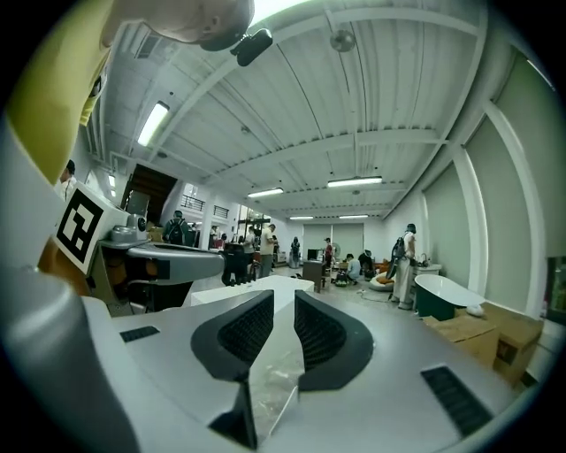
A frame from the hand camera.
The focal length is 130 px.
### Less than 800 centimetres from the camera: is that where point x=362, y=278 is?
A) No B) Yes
B

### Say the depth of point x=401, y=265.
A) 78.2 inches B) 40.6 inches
A

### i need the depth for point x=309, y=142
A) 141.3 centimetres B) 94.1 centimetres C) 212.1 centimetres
C

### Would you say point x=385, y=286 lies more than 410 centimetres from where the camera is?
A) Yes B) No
B

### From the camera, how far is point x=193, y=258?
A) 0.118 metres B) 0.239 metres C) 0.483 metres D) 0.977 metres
A

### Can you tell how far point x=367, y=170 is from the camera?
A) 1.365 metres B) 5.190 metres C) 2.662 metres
C

